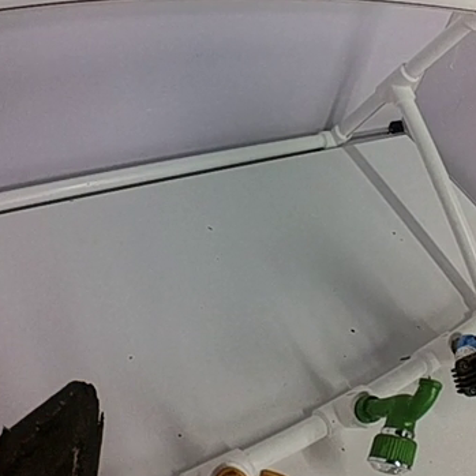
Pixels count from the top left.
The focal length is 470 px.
Picture the camera frozen in place: which way must the green faucet at (393, 449) move to reach the horizontal centre of the image?

left

To steer the gripper toward the green faucet at (393, 449), which vertical direction in the image is correct?

down

